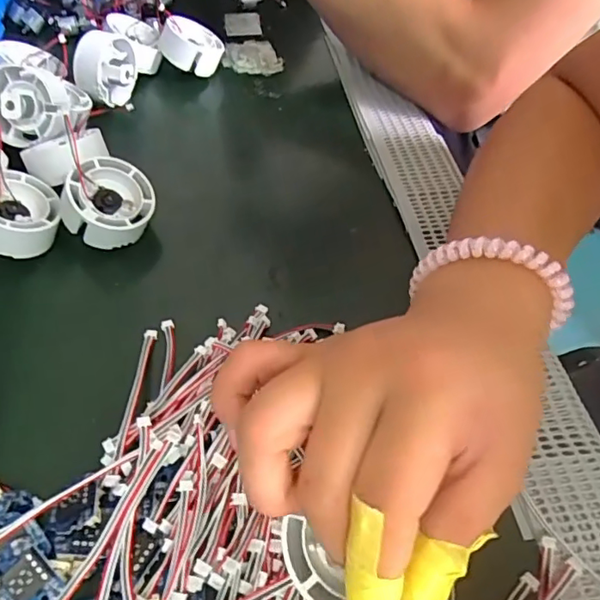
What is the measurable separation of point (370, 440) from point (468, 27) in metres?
0.376

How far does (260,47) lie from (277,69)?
36 mm

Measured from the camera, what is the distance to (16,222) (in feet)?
0.986

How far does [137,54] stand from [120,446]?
0.341m

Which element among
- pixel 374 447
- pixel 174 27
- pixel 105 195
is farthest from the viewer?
pixel 174 27

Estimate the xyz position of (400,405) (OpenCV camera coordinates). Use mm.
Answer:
(27, 29, 152)

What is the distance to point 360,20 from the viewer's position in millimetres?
450

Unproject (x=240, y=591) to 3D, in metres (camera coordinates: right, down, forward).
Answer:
(-0.025, 0.114, 0.212)

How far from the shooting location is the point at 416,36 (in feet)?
1.401

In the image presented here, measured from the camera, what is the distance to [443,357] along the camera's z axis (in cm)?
15.2

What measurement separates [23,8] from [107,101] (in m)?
0.170

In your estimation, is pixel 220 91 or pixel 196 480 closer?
pixel 196 480

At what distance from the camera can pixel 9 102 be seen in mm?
338

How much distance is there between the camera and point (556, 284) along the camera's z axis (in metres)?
0.218

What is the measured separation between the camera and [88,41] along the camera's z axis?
39.2 centimetres

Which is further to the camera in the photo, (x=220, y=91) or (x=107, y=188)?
(x=220, y=91)

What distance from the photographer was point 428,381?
0.490ft

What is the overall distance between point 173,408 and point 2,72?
26.3cm

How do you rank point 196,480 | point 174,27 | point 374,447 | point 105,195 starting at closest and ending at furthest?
point 374,447 → point 196,480 → point 105,195 → point 174,27

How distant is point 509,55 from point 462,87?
38 millimetres

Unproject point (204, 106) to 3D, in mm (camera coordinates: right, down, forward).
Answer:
(-92, -181, 488)

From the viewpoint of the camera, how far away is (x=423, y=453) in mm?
146
